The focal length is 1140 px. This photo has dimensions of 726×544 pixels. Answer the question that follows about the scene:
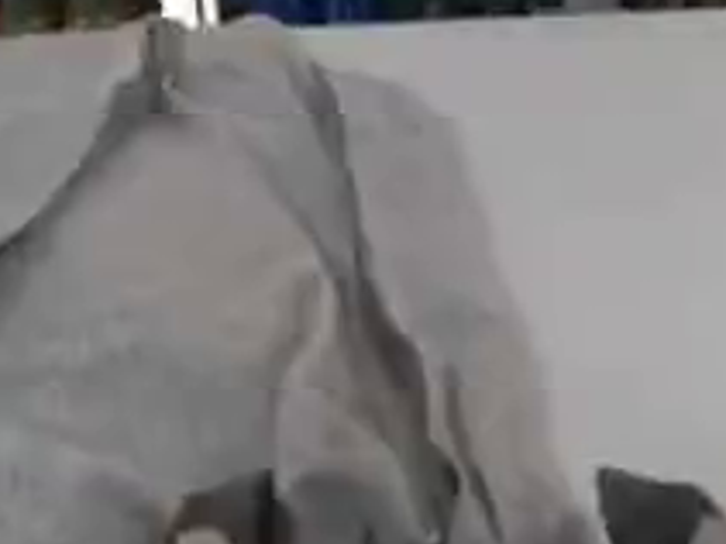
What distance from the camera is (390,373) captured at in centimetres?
26.1

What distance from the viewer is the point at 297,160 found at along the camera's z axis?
34.5 cm

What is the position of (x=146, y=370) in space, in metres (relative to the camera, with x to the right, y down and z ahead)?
(-0.049, 0.022, 0.263)

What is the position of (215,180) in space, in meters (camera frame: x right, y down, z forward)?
(-0.043, -0.026, 0.334)

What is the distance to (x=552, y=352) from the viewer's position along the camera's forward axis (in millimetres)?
274

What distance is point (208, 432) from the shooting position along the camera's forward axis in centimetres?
24.6

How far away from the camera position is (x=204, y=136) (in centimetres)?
35.4

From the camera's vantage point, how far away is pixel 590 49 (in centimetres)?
43.0

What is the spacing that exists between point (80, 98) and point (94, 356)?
5.00 inches

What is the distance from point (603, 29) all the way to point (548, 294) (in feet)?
0.62

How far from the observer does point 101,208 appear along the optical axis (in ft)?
1.05

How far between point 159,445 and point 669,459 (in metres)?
0.11

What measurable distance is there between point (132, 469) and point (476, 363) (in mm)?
83

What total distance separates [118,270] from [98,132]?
6.5cm

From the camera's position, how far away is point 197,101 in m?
0.37

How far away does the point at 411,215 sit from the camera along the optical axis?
32.2 centimetres

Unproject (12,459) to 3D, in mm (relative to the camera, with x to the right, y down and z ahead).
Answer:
(-72, 39, 239)

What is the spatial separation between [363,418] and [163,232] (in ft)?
0.31
